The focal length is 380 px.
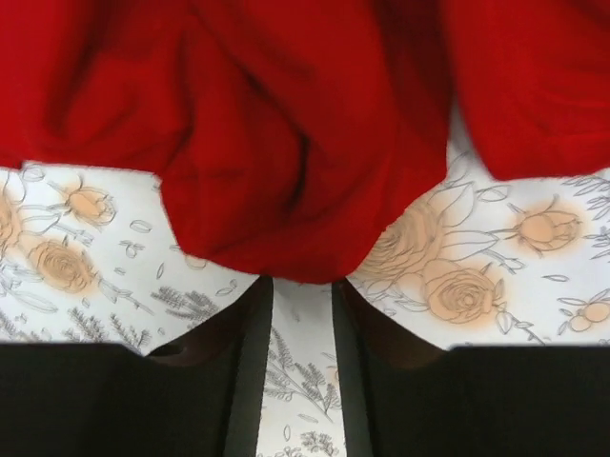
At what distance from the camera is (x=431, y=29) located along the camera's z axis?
101 mm

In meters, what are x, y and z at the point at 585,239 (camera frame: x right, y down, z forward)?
(0.099, 0.002, 0.131)

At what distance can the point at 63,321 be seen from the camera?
0.183 m

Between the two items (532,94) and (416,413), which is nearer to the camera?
(416,413)

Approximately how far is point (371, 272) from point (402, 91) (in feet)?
0.226

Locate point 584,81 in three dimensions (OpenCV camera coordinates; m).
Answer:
(0.076, -0.041, 0.100)

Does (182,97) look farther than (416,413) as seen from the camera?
Yes

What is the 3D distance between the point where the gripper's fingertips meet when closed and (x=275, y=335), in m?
0.037

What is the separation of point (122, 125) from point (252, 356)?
0.081 meters

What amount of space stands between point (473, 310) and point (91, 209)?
160 millimetres

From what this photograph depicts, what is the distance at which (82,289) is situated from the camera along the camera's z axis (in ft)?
0.562

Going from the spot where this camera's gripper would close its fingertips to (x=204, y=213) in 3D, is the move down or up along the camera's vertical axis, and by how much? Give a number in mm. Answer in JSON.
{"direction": "up", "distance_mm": 25}

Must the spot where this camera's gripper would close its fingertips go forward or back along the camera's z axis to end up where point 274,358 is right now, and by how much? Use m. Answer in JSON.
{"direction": "forward", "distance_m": 0.028}

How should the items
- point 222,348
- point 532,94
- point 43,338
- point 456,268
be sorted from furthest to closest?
point 43,338, point 456,268, point 532,94, point 222,348

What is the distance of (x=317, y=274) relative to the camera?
13.7cm

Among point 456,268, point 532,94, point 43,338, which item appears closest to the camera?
point 532,94

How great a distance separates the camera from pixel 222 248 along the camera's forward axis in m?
0.133

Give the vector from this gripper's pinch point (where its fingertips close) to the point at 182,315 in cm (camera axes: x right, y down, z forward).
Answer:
(-5.5, 1.9, 2.2)

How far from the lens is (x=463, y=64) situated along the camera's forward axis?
0.096 m

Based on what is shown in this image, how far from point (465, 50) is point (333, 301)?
88mm

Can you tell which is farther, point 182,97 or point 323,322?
point 323,322

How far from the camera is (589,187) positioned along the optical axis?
122 millimetres

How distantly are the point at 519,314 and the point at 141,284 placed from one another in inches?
6.30

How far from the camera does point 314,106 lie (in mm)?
106

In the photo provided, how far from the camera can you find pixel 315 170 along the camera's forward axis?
0.387ft

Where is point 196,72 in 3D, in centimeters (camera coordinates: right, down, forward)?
(-3.2, -4.7, 11.0)

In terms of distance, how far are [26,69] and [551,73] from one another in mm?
145
